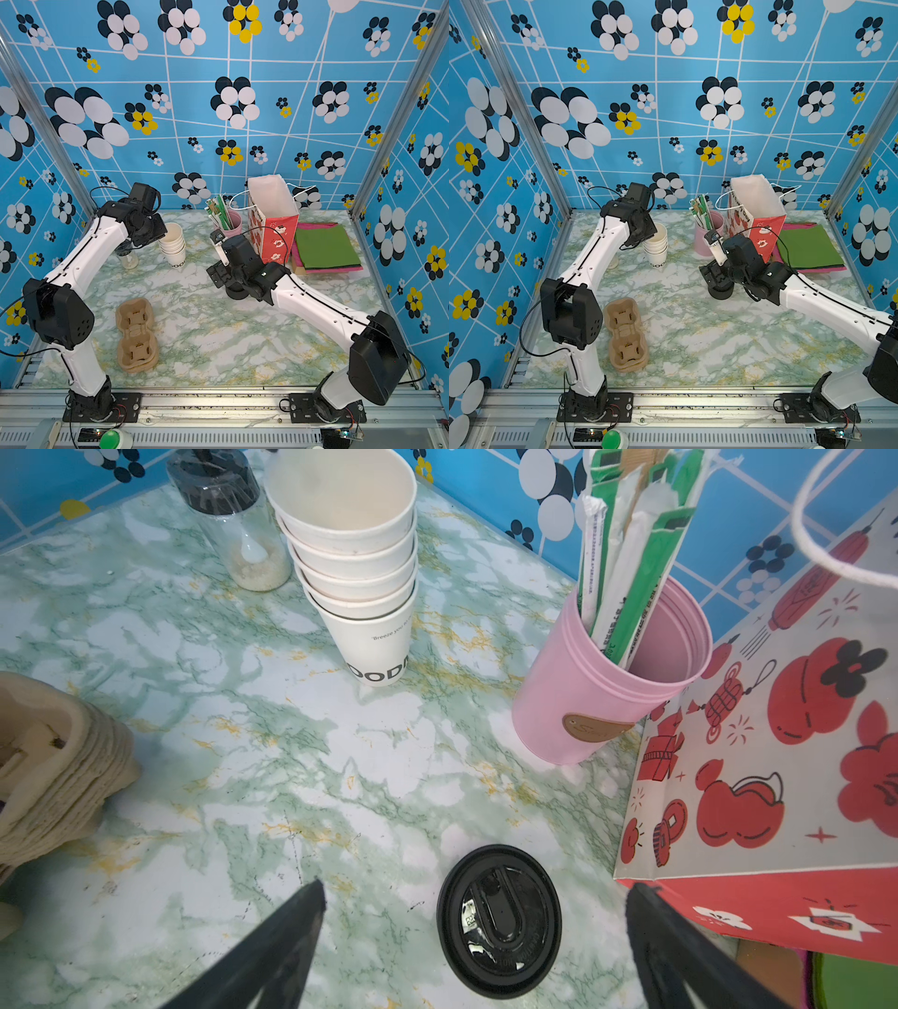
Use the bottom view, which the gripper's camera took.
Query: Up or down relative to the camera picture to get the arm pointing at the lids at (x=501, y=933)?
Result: In the wrist camera image, pointing straight at the lids at (x=501, y=933) requires the gripper to move down.
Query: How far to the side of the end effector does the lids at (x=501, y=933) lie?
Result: The horizontal offset in the image from the tool tip to the lids at (x=501, y=933) is 2.0cm to the right.
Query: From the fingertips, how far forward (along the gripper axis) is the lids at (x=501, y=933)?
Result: Depth-wise, along the approach, the lids at (x=501, y=933) lies in front of the fingers by 6.7cm.
